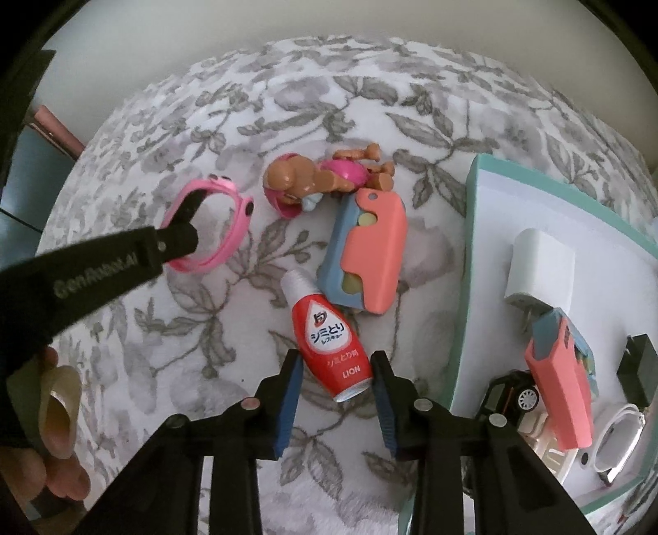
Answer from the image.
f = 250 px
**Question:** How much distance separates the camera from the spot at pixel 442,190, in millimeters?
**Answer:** 152 mm.

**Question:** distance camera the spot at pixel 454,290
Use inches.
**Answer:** 5.4 in.

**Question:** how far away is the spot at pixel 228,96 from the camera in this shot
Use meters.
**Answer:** 0.225 m.

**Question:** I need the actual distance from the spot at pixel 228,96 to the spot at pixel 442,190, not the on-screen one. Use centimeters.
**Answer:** 27.8 cm.

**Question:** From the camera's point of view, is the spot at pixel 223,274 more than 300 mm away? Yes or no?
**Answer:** No.

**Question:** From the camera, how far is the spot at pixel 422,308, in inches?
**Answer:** 5.4 in.

